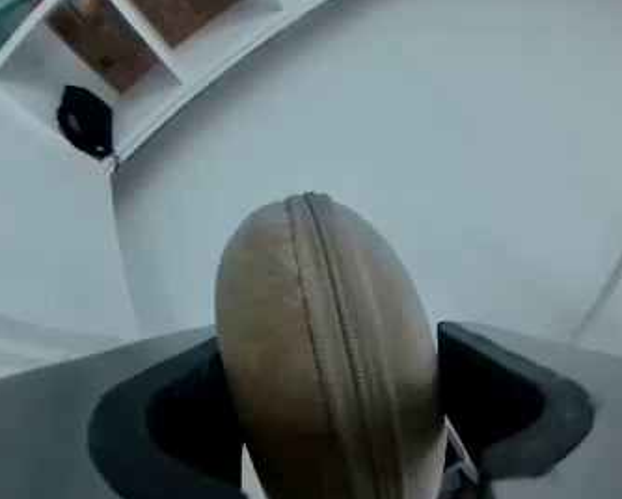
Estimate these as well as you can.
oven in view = Nope
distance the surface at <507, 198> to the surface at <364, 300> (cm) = 45.9
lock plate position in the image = Not found
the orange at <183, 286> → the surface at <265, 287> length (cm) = Not in view
